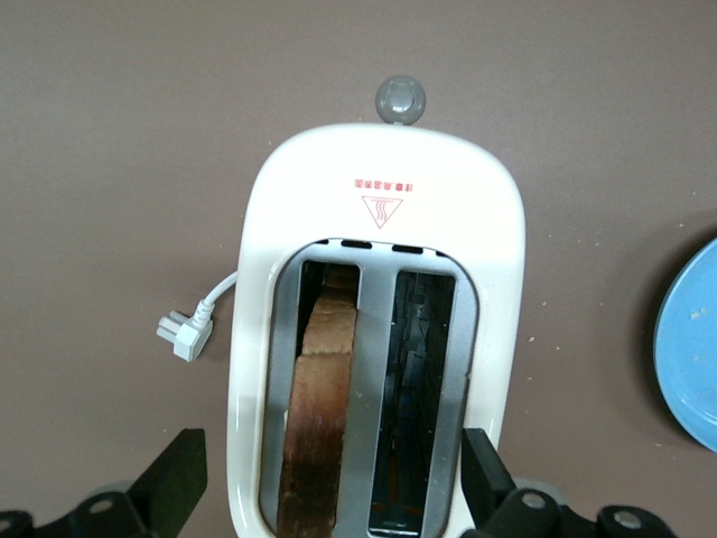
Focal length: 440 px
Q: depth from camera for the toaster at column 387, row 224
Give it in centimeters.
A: 18.2 cm or so.
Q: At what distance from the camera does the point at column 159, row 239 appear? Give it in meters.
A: Maybe 0.351 m.
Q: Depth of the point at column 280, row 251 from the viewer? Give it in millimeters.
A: 186 mm from the camera.
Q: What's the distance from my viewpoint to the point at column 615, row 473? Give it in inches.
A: Roughly 14.2 in from the viewpoint.
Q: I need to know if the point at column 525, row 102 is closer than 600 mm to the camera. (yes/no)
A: Yes
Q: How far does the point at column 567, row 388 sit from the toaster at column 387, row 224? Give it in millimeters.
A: ~259 mm
